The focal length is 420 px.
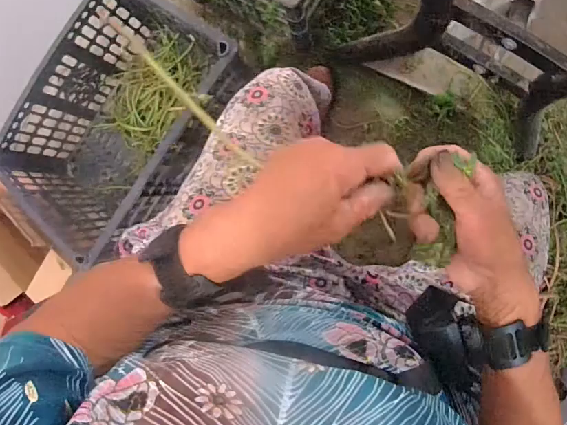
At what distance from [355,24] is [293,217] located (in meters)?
0.776

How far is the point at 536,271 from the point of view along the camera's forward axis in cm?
40.5

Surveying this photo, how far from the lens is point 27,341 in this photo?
240 mm

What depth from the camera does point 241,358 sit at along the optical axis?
0.872ft

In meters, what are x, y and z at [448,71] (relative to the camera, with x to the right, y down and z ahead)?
(0.376, -0.306, 0.866)

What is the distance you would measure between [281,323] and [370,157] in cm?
14.1

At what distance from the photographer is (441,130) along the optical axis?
0.884m

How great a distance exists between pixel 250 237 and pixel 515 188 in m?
0.353

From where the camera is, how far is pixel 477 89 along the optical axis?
865mm

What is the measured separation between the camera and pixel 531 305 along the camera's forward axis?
10.47 inches

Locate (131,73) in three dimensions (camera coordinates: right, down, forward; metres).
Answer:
(-0.367, -0.329, 0.936)

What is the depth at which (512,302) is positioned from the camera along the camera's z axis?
27.0cm

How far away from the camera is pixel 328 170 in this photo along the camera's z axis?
24.7 centimetres

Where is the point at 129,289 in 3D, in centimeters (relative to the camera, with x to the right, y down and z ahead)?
(-9.9, 5.2, 26.1)

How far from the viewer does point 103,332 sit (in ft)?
0.857
